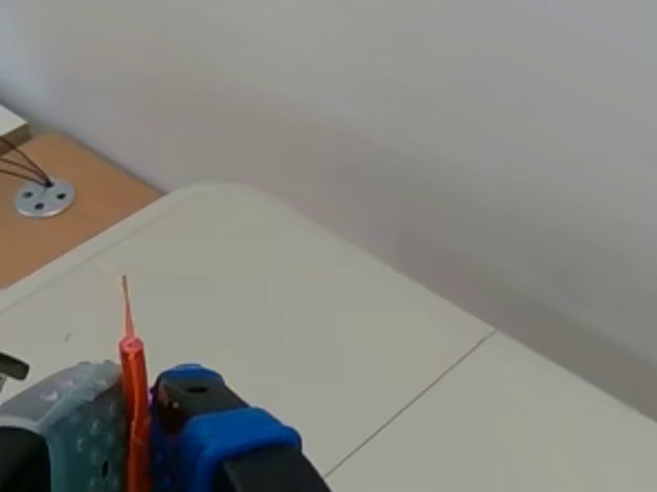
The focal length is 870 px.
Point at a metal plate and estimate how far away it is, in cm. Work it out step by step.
Pixel: (40, 204)
Edge pixels: (16, 198), (73, 198)
Span in pixels = 73 - 16 = 57 px
Real span ≈ 7.2 cm
Depth = focal length · real span / span in pixels = 870 · 7.2 / 57 = 109.9 cm
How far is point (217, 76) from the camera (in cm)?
85.8
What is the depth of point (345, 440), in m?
0.518
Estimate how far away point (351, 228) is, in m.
0.841
